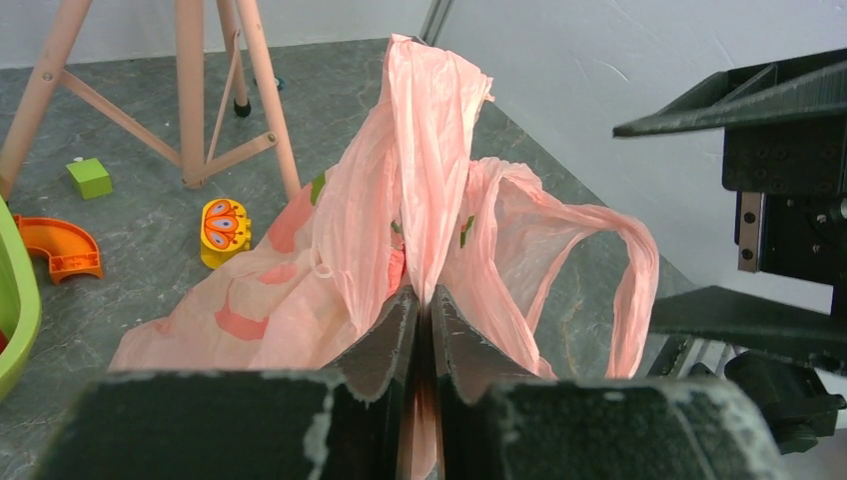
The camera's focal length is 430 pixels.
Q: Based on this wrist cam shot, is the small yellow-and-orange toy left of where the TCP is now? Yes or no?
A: Yes.
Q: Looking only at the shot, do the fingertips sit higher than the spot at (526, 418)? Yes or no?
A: Yes.
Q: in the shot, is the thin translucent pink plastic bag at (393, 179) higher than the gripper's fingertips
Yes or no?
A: Yes.
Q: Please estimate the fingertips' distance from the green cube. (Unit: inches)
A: Approx. 15.7 inches.
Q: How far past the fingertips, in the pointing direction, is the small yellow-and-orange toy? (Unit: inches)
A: Approx. 7.4 inches.
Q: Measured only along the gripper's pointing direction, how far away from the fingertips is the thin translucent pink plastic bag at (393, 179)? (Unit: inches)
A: Approx. 1.2 inches.
